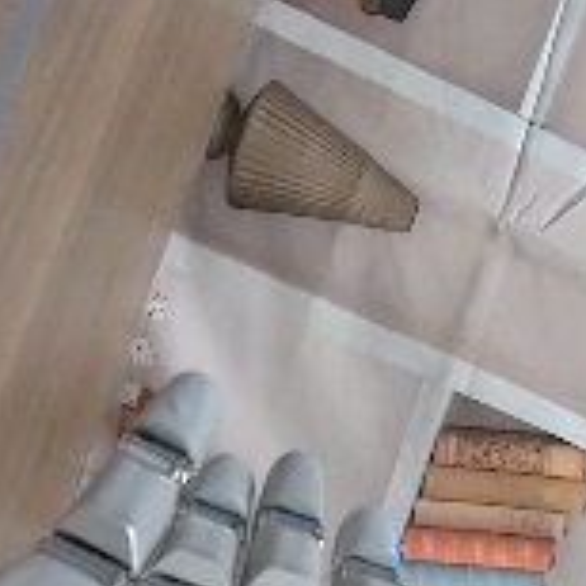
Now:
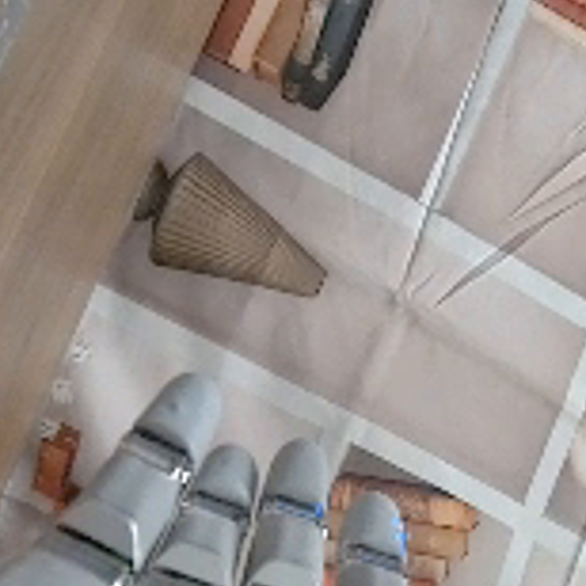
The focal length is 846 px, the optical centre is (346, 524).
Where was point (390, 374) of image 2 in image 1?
[494, 312]
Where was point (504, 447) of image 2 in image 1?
out of view
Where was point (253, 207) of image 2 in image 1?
[335, 136]
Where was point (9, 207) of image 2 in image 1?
[84, 126]
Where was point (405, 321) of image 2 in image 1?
[508, 251]
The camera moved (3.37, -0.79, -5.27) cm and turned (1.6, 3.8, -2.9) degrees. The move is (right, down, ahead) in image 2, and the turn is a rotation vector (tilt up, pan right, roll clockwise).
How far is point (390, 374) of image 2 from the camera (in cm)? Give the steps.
Match in image 1: (494, 312)
Lens distortion: small, but non-square pixels can throw off triangulation
Depth: about 61.4 cm
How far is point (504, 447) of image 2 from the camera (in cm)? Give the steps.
Match in image 1: out of view, so can't triangulate
Depth: about 63.0 cm
